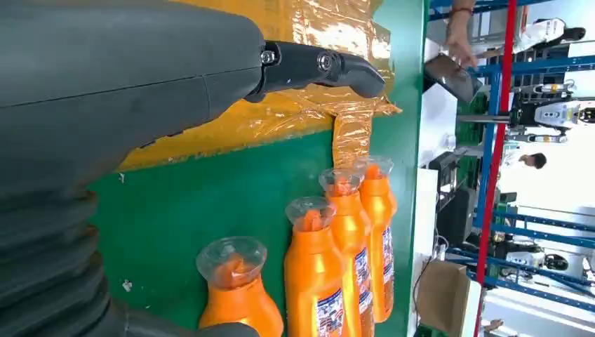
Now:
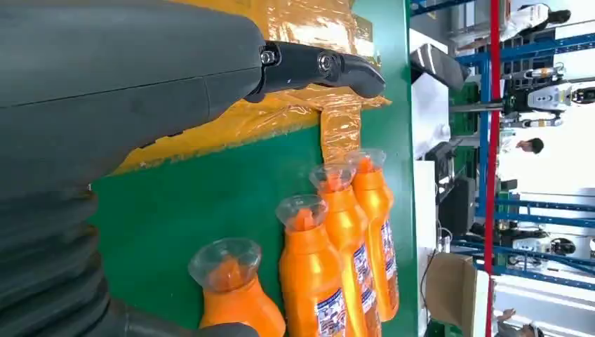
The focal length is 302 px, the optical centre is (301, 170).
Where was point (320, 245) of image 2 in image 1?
[325, 246]
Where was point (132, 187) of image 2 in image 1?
[159, 181]
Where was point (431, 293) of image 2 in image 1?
[423, 298]
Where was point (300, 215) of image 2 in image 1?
[308, 216]
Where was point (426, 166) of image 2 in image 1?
[429, 175]
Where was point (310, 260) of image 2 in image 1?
[314, 260]
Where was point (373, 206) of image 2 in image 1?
[377, 212]
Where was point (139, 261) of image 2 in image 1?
[160, 250]
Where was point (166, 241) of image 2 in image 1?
[185, 232]
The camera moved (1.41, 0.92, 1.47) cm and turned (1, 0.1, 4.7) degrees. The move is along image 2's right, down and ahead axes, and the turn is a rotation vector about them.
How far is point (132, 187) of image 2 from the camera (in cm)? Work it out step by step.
Same point in image 1: (159, 181)
Lens distortion: small
With the camera's turn undone = (159, 181) rotated by (-1, -0.1, -4.7) degrees = (160, 198)
Shift in x = 160 - 132 = 28 px
Pixels from centre = 160 - 301 = -141 px
Depth = (focal length * move right - pixels from centre * move ahead) / shift = (302 * 1.41 - (-141) * 1.47) / 28 = (425.82 - (-207.27)) / 28 = 633.09 / 28 = 22.6 cm
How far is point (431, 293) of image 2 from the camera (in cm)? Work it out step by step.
Same point in image 1: (423, 298)
Lens distortion: small
With the camera's turn undone = (423, 298) rotated by (-1, -0.1, -4.7) degrees = (434, 294)
Shift in x = 434 - 431 = 3 px, too small to triangulate
Estimated depth ≈ 91.3 cm
